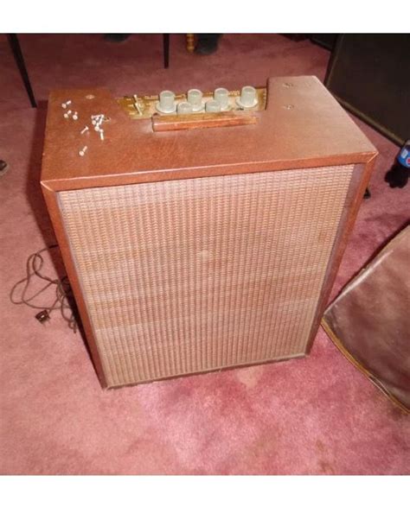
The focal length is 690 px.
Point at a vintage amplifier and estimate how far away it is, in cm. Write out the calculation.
Pixel: (202, 222)
Opposite edges: (70, 279), (371, 144)
Size in pixels = sqrt((371 - 70)^2 + (279 - 144)^2) = 330 px
Actual size: about 52.8 cm
Distance from the camera = focal length * actual size / size in pixels = 690 * 52.8 / 330 = 110.4 cm
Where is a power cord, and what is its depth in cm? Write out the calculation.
Pixel: (60, 291)
Opposite edges: (26, 263), (76, 331)
Size in pixels = sqrt((76 - 26)^2 + (331 - 263)^2) = 84 px
Actual size: about 19.3 cm
Distance from the camera = focal length * actual size / size in pixels = 690 * 19.3 / 84 = 158.5 cm
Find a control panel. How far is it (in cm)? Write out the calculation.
Pixel: (195, 103)
Opposite edges: (122, 106), (265, 98)
Size in pixels = sqrt((265 - 122)^2 + (106 - 98)^2) = 143 px
Actual size: about 23.5 cm
Distance from the camera = focal length * actual size / size in pixels = 690 * 23.5 / 143 = 113.4 cm
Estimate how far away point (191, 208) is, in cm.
105.5
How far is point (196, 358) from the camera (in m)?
1.358
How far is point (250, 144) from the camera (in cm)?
104.4
